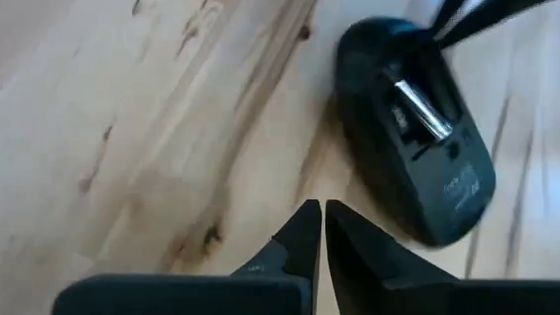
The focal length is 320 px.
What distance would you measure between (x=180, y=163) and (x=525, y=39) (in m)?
0.28

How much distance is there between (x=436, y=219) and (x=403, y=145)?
0.125 ft

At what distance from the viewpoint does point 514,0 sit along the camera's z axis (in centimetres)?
12.6

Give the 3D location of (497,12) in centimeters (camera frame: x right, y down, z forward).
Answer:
(9.1, -6.1, 13.2)

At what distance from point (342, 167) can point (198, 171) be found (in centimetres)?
6.7

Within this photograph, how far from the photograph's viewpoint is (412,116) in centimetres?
13.3

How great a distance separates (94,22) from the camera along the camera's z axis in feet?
0.39

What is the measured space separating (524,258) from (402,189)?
126 millimetres

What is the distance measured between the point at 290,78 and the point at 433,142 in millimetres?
69

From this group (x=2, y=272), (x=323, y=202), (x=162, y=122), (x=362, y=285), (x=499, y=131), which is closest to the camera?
(x=362, y=285)

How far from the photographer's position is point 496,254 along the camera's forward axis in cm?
18.3

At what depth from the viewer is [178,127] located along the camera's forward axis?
0.12 m

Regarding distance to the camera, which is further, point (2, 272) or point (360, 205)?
point (360, 205)

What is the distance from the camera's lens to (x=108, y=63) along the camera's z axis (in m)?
0.12

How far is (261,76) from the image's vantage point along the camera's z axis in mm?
143

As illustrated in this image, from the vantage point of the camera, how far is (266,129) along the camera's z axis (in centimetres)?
13.9

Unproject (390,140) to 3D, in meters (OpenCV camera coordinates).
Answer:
(0.045, -0.007, 0.130)

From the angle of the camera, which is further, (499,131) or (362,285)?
(499,131)

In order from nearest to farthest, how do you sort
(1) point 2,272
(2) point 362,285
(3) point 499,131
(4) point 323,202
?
1. (2) point 362,285
2. (1) point 2,272
3. (4) point 323,202
4. (3) point 499,131

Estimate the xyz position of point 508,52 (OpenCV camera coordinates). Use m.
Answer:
(0.169, -0.078, 0.230)

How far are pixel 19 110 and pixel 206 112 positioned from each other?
6.0cm

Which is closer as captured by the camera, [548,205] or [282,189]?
[282,189]

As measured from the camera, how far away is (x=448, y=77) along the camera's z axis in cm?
14.2
